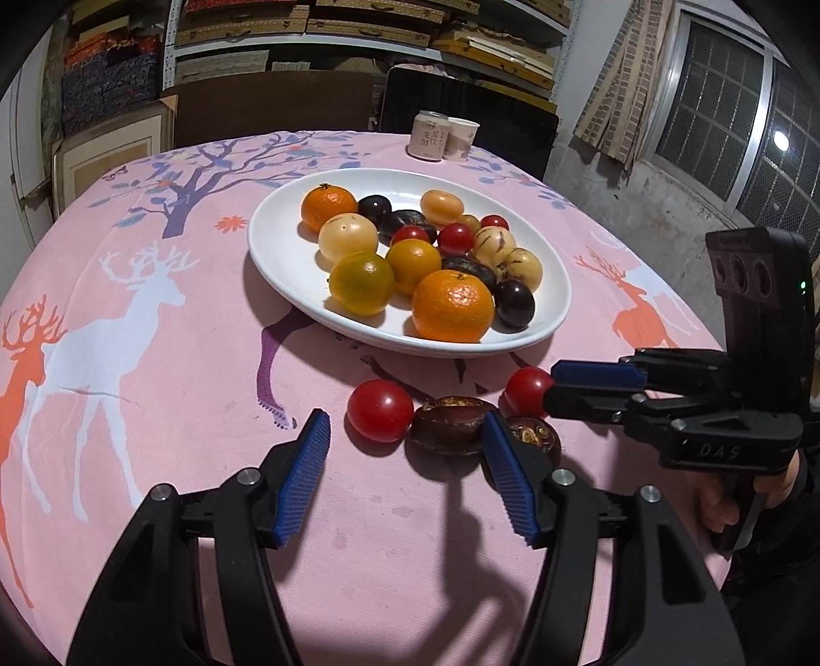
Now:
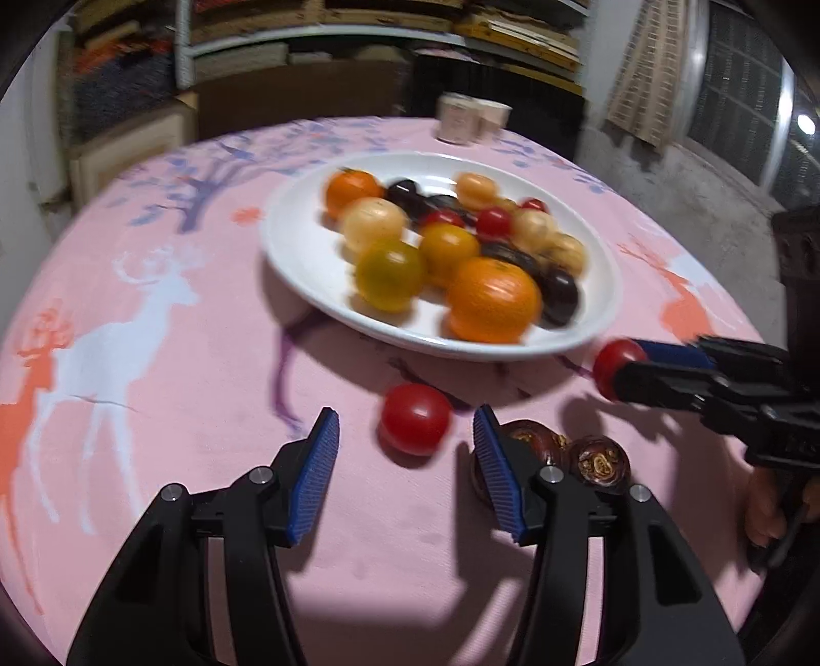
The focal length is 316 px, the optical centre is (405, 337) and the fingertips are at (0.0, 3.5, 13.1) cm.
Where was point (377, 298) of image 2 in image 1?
[352, 303]
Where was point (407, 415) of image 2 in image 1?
[376, 407]
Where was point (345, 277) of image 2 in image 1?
[322, 283]
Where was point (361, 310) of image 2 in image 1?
[336, 311]
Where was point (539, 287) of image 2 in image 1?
[493, 295]
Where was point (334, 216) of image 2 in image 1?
[311, 227]
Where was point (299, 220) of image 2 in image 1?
[278, 229]
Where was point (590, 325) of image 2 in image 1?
[541, 328]
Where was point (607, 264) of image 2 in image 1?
[560, 275]
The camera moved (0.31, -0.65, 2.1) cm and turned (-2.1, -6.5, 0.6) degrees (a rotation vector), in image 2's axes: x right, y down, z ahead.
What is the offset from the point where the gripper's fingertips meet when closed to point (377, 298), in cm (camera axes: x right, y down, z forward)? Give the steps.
In image 1: (352, 303)
Lens distortion: too large to triangulate
Estimated depth ≈ 15.2 cm
Right of the camera = (x - centre x) × depth / focal length = (377 - 405) × 15.2 / 316 = -1.3 cm
Down from the camera = (y - centre y) × depth / focal length = (298 - 337) × 15.2 / 316 = -1.9 cm
From the fingertips = (right, down, depth) - fingertips = (-1.3, -1.9, 15.2) - (0.0, 3.5, 13.1) = (-1.3, -5.4, 2.1) cm
Between the fingers? no
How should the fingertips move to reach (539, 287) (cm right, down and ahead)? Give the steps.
In image 1: (493, 295)
Lens distortion: small
Without the rotation = (493, 295) rotated by (2.1, 6.5, -0.6) degrees = (533, 280)
Disparity in y = 280 - 287 = -7 px, too small to triangulate
Estimated depth ≈ 17.4 cm
Right of the camera ≈ 7.9 cm
Down from the camera ≈ -3.0 cm
From the fingertips = (right, down, depth) - fingertips = (7.9, -3.0, 17.4) - (0.0, 3.5, 13.1) = (7.9, -6.5, 4.3) cm
Between the fingers? no
